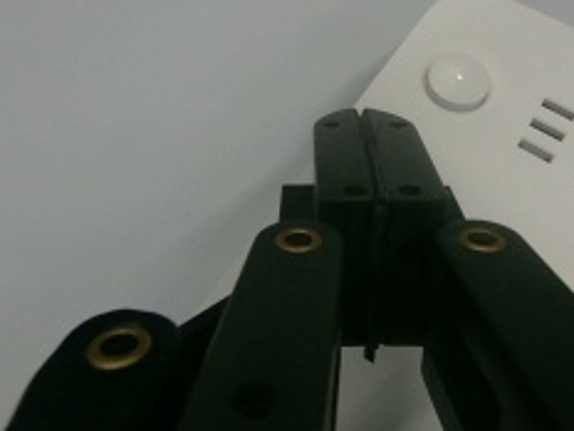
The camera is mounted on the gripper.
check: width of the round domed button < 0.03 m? Yes.
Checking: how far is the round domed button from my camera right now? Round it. About 0.12 m.
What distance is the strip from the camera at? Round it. About 0.11 m.
